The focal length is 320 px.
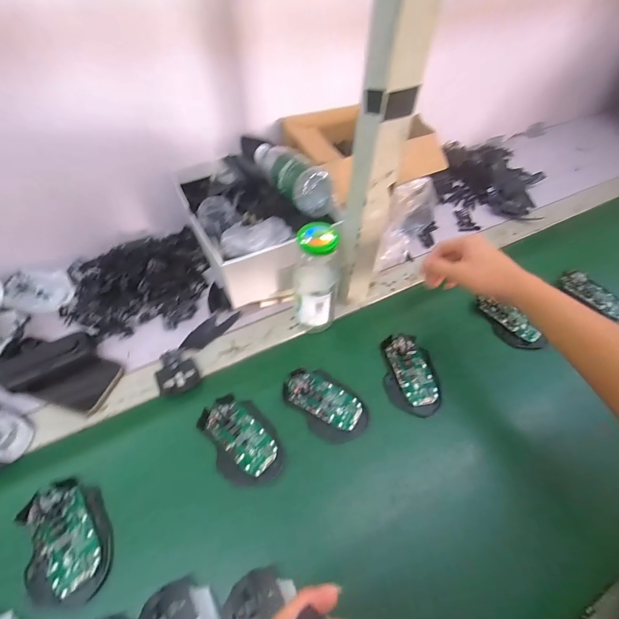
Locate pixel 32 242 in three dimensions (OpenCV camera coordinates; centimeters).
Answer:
(-45.2, -10.9, 53.0)

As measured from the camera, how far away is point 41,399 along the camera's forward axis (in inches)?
16.23

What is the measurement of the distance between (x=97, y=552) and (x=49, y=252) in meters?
0.459

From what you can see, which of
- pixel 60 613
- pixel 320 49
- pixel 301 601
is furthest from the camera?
pixel 320 49

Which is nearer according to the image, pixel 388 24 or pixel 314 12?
pixel 388 24

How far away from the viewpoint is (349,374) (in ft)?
1.870

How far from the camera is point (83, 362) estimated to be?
0.447 meters

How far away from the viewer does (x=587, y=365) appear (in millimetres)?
330

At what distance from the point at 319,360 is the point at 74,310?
39.2 centimetres

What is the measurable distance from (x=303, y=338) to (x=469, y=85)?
30.46 inches

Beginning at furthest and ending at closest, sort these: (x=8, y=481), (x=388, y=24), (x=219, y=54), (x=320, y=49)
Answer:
(x=320, y=49), (x=219, y=54), (x=8, y=481), (x=388, y=24)

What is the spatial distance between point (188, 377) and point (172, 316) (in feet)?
0.353

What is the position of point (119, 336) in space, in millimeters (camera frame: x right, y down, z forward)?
(-281, 41, 481)

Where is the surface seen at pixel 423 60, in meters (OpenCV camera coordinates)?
(0.094, -0.204, 0.266)

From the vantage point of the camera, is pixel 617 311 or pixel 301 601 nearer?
pixel 301 601

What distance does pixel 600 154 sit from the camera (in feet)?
2.785

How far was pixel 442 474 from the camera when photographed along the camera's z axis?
1.260 feet

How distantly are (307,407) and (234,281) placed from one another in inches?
7.41

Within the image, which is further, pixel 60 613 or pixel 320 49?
pixel 320 49

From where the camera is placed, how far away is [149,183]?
540 mm

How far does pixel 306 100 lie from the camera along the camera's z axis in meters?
0.541

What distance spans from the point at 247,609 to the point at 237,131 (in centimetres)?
59.8

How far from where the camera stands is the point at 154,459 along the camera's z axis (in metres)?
0.388
